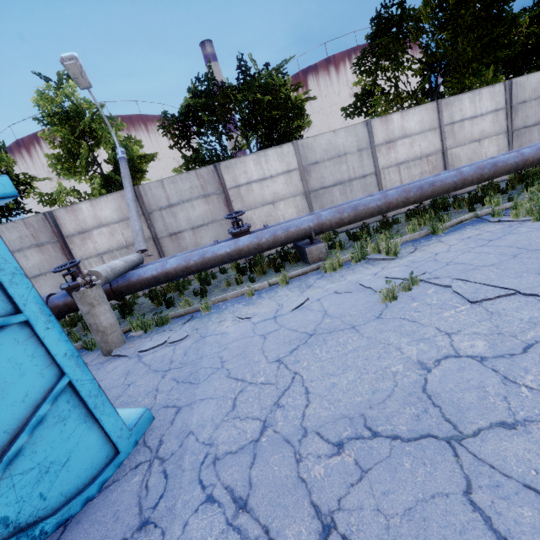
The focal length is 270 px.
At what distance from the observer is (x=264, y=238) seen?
728 cm

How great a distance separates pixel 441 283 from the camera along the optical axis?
4.29 meters

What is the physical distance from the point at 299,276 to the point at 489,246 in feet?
12.9

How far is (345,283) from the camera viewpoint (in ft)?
18.4

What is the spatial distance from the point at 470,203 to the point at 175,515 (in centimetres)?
1061

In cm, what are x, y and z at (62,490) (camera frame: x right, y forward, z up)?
(-172, 224, -183)

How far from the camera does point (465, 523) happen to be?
5.10ft

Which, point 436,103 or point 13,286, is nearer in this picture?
point 13,286

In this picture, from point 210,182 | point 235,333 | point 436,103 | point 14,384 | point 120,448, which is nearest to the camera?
point 14,384

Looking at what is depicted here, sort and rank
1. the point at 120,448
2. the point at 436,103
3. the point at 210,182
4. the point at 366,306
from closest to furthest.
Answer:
the point at 120,448, the point at 366,306, the point at 210,182, the point at 436,103

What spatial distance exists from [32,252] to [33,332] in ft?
30.2

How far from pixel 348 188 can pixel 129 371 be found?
9.33 meters

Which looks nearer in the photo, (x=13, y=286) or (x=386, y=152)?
(x=13, y=286)

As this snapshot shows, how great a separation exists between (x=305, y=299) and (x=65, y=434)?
379 centimetres

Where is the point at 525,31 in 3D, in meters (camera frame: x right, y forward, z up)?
(12.63, 13.36, 11.79)

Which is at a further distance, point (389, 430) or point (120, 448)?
point (120, 448)

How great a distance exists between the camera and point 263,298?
6.14 m

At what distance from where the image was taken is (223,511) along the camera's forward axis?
1997 millimetres

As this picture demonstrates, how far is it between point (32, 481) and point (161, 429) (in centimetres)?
114

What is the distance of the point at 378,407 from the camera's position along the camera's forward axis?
8.10 ft

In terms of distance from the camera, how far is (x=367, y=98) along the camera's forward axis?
14.4 m

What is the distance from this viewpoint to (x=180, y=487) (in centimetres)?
228

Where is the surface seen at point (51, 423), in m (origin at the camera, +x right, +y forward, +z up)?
(-1.83, 2.26, -1.29)
